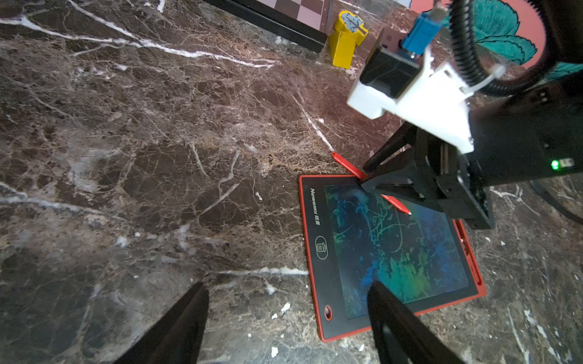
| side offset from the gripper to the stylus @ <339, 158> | Right 6.1 centimetres |
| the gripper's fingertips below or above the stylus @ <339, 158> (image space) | Below |
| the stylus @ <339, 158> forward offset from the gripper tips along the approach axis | 16.1 centimetres |
